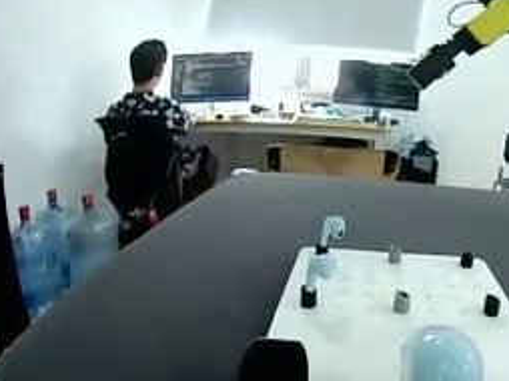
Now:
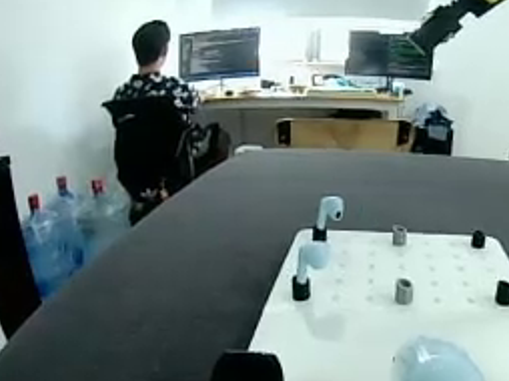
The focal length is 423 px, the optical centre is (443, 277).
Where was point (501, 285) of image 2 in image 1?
[489, 299]
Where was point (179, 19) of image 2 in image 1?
[174, 39]
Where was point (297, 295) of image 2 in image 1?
[305, 303]
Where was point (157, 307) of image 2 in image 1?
[169, 310]
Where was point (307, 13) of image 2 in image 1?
[300, 39]
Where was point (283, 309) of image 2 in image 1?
[293, 315]
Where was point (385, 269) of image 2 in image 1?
[383, 283]
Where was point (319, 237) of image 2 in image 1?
[323, 253]
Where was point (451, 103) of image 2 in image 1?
[437, 134]
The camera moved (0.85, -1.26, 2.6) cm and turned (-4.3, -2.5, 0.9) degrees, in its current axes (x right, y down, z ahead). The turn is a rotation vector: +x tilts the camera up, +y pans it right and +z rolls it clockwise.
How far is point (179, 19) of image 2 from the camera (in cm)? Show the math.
Match in image 1: (174, 39)
Lens distortion: too large to triangulate
Estimated depth ≈ 220.5 cm
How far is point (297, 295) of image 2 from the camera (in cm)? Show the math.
Match in image 1: (305, 303)
Lens distortion: too large to triangulate
Estimated depth ≈ 23.3 cm
